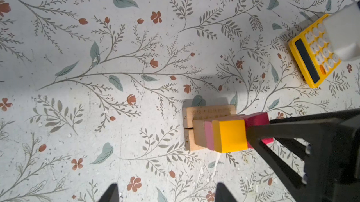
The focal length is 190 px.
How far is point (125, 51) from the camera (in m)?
0.239
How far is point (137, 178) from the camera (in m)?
0.226
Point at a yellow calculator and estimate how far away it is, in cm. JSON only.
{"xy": [310, 55], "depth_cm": 32.2}
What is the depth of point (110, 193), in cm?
8.4
